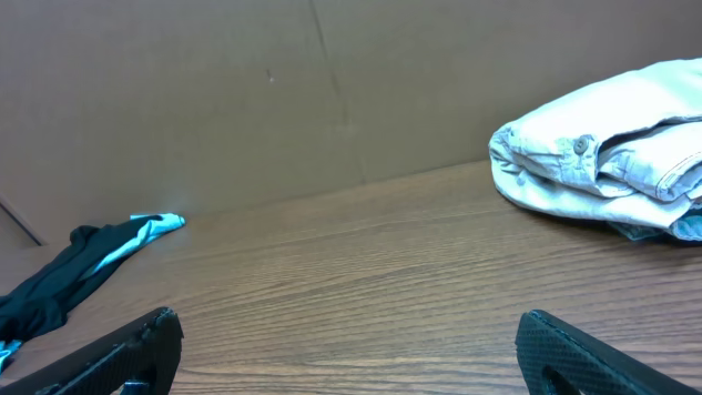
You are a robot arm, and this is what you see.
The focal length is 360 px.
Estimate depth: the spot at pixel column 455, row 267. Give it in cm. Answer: 38.8
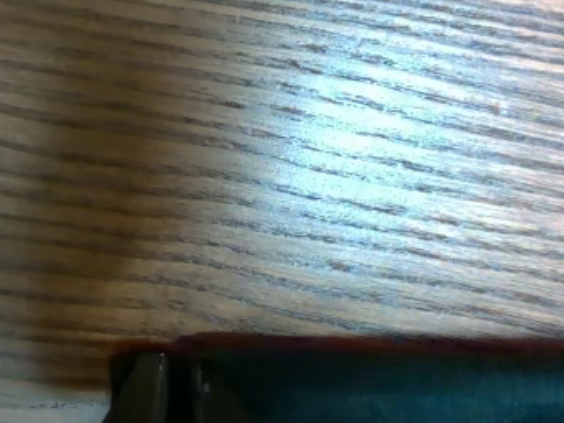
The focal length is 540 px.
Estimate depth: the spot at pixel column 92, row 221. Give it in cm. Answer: 9.3
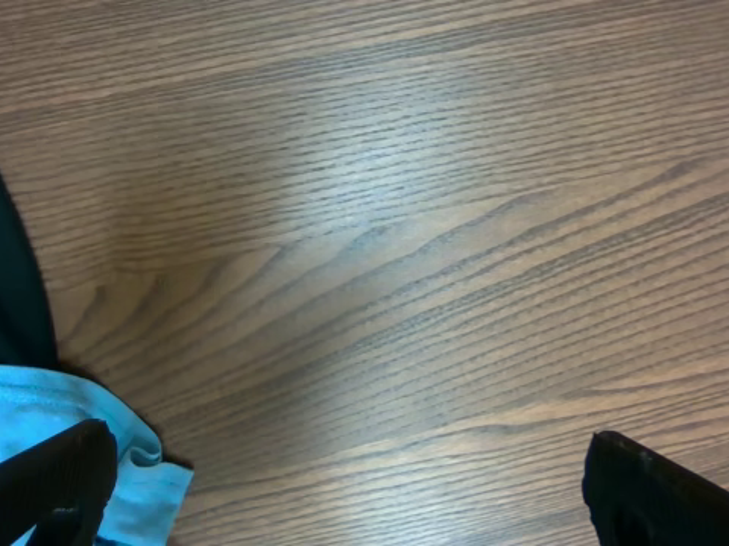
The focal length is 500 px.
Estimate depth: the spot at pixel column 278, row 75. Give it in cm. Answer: 24.7
